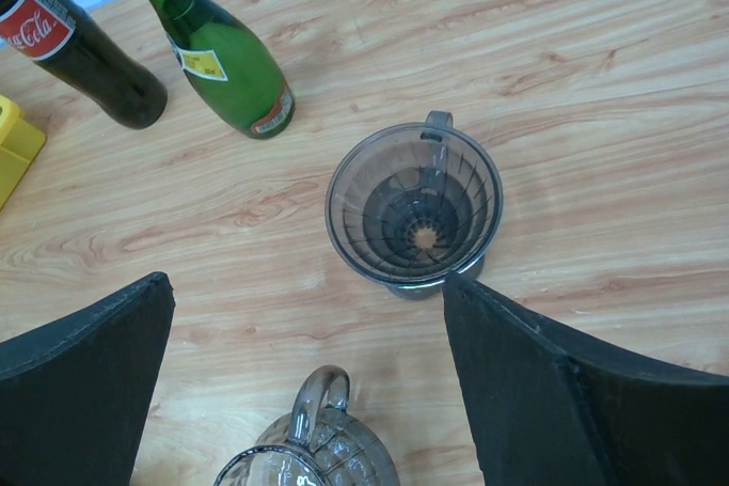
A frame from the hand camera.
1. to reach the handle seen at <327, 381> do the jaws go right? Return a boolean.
True
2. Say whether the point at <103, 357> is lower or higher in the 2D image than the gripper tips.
In the 2D image, the point at <103, 357> appears lower than the gripper tips.
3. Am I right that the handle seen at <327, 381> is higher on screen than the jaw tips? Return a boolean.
False.
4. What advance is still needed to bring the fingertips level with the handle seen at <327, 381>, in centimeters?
The handle seen at <327, 381> is 1.9 cm ahead.
